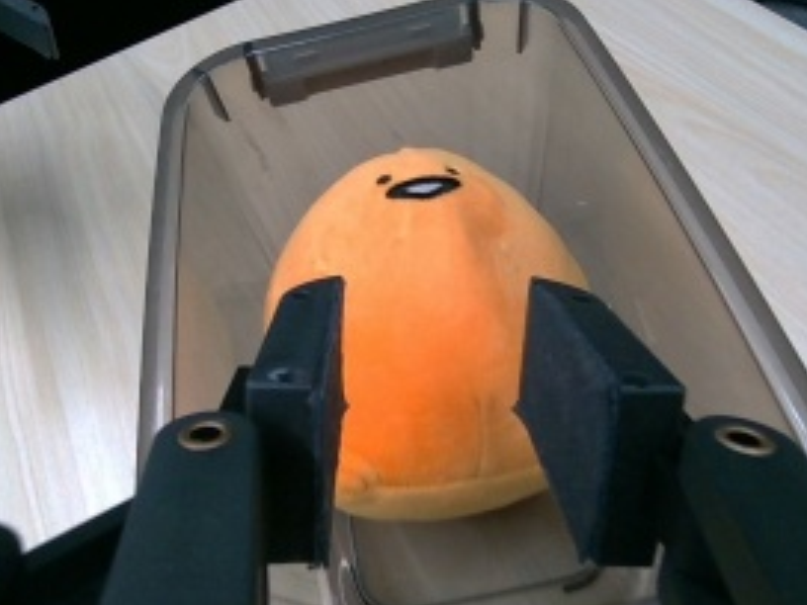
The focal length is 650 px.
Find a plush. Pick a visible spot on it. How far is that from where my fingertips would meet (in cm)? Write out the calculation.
Where the fingertips would meet: pixel (421, 331), depth ≈ 11.2 cm
Plush: pixel (425, 268), depth ≈ 20.8 cm
Forward = object depth − fingertip depth = 20.8 − 11.2 = 9.6 cm
Right of the fingertips ≈ 0.9 cm
Down from the fingertips ≈ -1.3 cm
Straight-line distance = √(forward² + right² + down²) = √(9.6² + 0.9² + (-1.3)²) = 9.7 cm
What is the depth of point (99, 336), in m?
0.354
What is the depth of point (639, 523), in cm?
7.7
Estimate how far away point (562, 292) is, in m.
0.102
